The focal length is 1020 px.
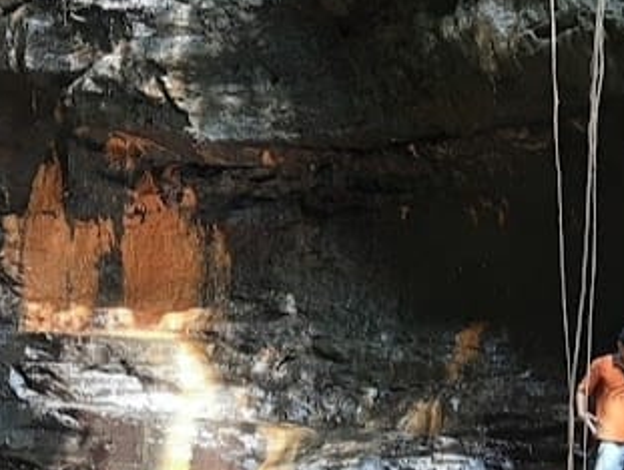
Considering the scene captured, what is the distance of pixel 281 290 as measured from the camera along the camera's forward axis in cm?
1314

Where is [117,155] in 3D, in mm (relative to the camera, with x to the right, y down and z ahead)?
(-2567, -1046, 13329)

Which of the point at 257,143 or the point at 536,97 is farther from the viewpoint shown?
the point at 257,143

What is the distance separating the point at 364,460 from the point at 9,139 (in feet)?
21.8

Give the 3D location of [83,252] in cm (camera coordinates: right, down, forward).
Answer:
(-314, 22, 1373)

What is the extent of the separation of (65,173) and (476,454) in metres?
6.86

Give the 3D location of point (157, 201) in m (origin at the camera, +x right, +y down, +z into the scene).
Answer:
(-2.08, -0.45, 13.61)

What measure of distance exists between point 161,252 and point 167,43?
2999 millimetres

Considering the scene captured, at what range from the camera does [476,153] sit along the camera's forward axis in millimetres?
11593

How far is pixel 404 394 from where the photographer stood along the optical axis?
11634mm

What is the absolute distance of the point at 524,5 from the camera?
9.40 metres

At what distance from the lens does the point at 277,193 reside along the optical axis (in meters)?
13.2

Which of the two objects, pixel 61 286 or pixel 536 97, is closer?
pixel 536 97

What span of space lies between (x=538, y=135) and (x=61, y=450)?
19.8ft

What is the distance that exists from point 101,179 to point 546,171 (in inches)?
226

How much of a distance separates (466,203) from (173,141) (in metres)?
3.59

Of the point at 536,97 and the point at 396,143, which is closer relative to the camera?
the point at 536,97

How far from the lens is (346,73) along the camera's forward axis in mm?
11589

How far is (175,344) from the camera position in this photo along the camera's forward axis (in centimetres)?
1214

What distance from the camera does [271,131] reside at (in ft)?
39.8

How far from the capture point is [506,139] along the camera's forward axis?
11167 mm
